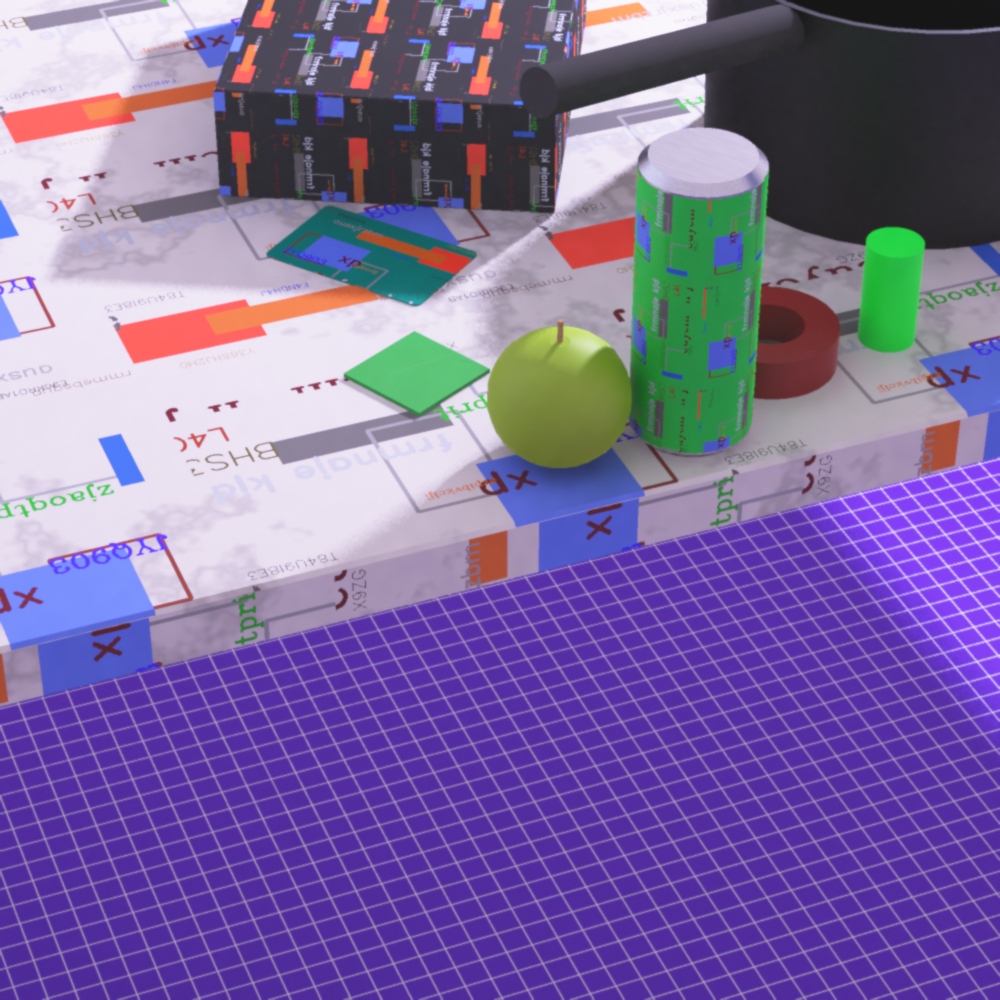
Camera distance of the card at [372, 255]? 4.4 ft
Work out how far the tile at [416, 373] is from the camera's viewpoint. 4.1 ft
camera to the can at [696, 290] distance pls 3.8 ft
